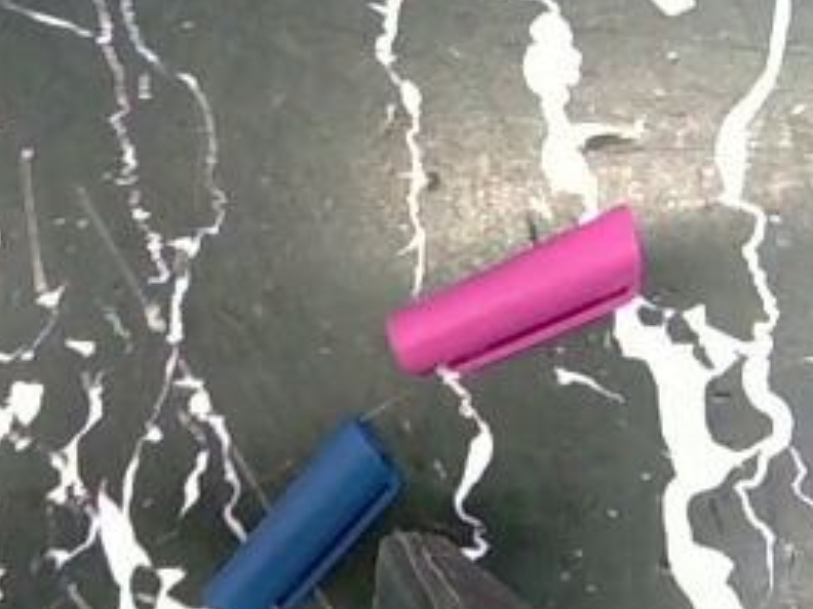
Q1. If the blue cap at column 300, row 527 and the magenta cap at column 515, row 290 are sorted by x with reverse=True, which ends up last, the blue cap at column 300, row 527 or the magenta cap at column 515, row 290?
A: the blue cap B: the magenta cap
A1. A: the blue cap

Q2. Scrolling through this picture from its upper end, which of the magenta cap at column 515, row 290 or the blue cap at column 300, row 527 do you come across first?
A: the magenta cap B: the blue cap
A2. A: the magenta cap

